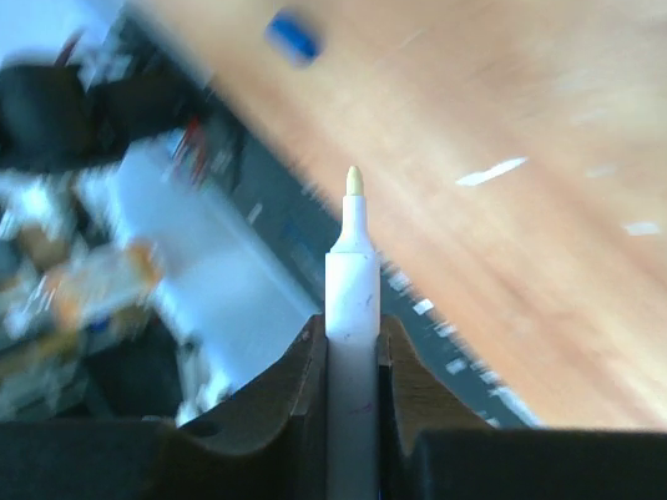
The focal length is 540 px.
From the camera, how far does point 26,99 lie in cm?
39.8

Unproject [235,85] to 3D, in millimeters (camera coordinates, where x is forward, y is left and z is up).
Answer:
(402, 71, 121)

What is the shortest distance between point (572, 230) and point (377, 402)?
5.63 inches

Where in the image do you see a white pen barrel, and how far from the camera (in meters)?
(352,298), 0.123 meters

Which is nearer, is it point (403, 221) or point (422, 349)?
point (403, 221)

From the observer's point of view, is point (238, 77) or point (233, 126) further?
point (233, 126)

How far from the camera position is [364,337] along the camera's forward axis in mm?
119

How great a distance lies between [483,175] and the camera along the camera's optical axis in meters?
0.245

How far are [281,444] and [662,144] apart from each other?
17.2 cm

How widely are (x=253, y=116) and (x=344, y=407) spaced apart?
31.9cm

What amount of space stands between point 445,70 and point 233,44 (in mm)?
194

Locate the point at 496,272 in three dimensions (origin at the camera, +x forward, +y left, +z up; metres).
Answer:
(0.264, -0.082, -0.011)

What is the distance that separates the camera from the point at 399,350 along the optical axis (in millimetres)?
112

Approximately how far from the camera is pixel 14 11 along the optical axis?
65.2 cm

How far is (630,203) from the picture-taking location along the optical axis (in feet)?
0.631

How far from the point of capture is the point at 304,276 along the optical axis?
433 millimetres

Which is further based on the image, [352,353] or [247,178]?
[247,178]

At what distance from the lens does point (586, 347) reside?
0.237 metres
